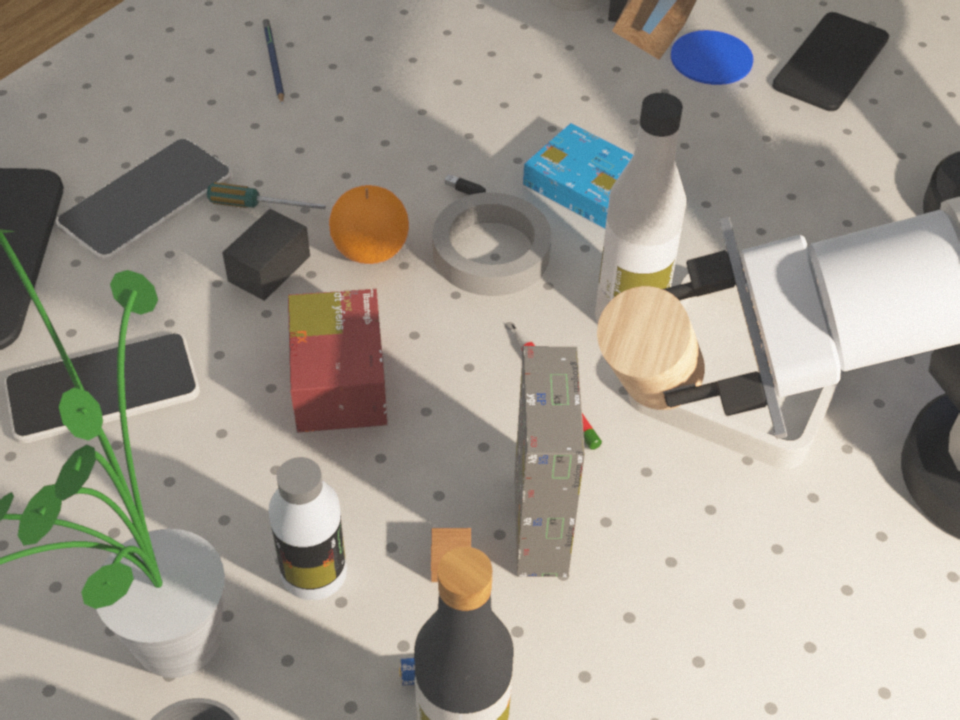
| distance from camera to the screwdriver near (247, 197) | 47.7 inches |
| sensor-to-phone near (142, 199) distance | 47.9 inches |
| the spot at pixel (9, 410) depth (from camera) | 41.8 inches |
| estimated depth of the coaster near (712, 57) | 53.9 inches |
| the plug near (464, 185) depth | 48.5 inches |
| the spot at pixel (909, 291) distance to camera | 26.4 inches |
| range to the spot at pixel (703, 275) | 28.5 inches |
